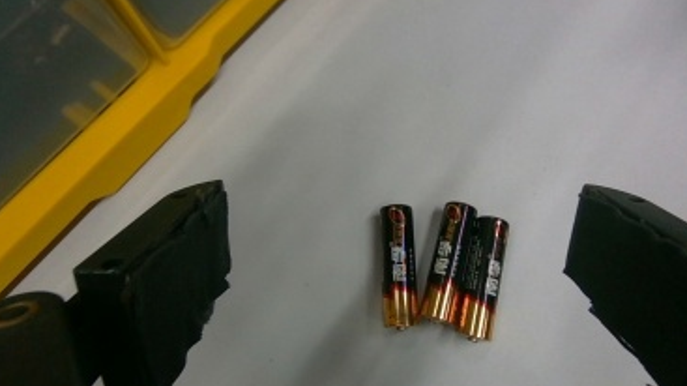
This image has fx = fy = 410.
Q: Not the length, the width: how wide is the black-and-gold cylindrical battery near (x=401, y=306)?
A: approx. 1.2 cm
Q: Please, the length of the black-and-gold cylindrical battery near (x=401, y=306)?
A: approx. 4.9 cm
